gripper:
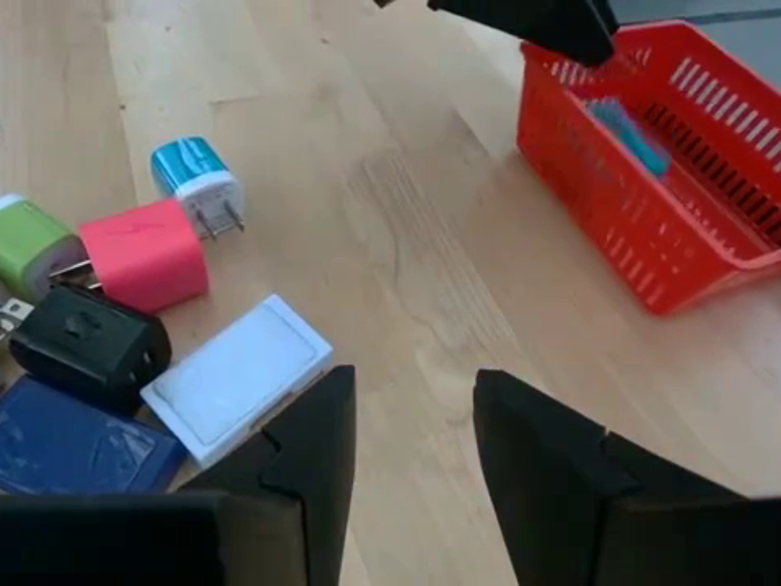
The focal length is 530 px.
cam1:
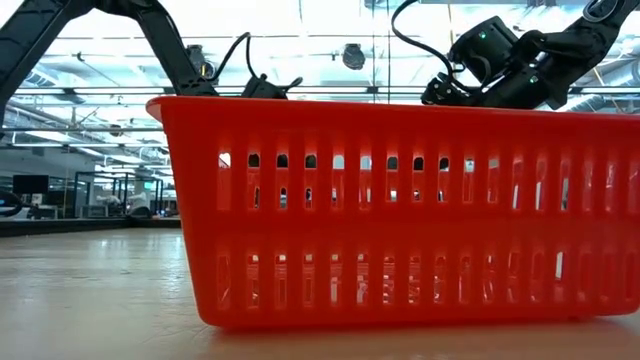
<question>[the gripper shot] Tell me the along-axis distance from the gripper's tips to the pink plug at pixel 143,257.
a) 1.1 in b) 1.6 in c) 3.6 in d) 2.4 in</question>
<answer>c) 3.6 in</answer>
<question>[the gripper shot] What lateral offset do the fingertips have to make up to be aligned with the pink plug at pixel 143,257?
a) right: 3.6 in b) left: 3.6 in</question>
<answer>b) left: 3.6 in</answer>
